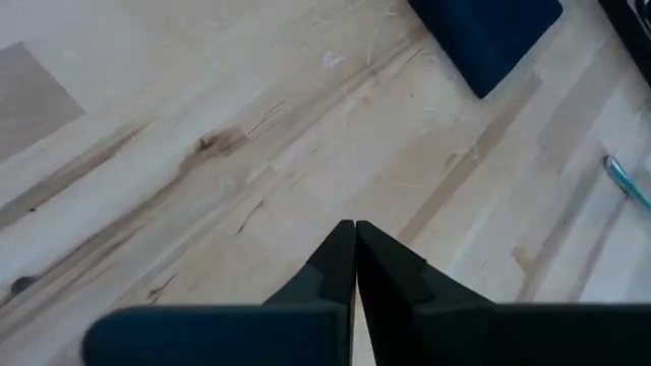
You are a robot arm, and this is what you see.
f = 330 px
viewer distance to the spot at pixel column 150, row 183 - 0.178 m
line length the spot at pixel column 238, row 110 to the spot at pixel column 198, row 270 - 0.097 m
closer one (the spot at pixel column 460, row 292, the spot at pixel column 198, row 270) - the spot at pixel column 460, row 292
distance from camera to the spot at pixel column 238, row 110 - 0.203 m
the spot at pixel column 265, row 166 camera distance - 0.204 m
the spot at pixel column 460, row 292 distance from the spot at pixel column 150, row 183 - 0.168 m
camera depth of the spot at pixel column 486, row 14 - 0.283 m
